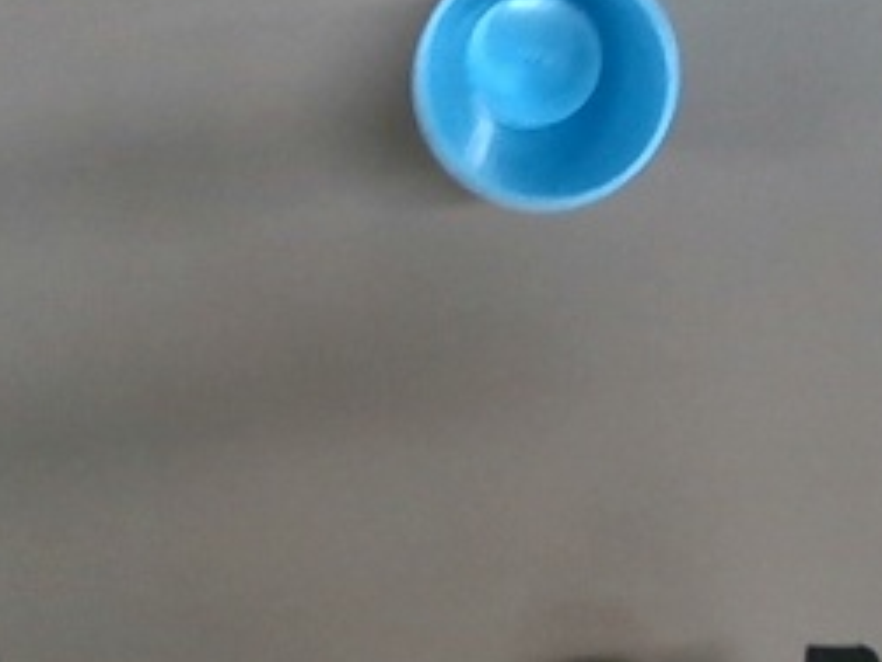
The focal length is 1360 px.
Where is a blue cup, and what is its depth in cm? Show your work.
Position in the image: (544, 85)
Endpoints: (414, 80), (677, 80)
Apparent size = 677 - 414 = 263 px
Real size ≈ 9.6 cm
Distance from the camera = focal length × real size / apparent size = 1360 × 9.6 / 263 = 49.6 cm
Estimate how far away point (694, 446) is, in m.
0.564
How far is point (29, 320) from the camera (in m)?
0.553
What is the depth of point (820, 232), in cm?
55.1
